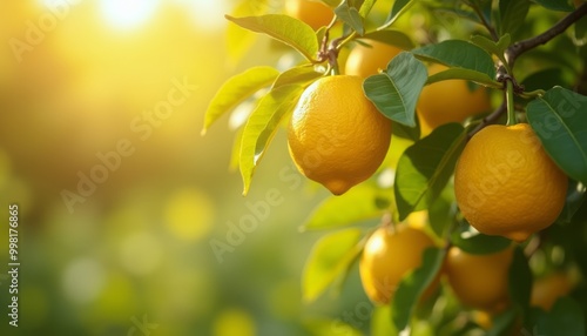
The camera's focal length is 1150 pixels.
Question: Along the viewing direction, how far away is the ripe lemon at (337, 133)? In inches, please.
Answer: approximately 31.2 in

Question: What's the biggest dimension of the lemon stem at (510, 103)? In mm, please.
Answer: approximately 32 mm

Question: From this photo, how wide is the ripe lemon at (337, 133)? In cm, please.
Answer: approximately 7.1 cm

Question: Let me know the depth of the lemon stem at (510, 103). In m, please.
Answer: approximately 0.817 m

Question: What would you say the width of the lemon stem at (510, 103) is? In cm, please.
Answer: approximately 0.4 cm

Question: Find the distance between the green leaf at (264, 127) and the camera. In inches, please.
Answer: approximately 32.9 in

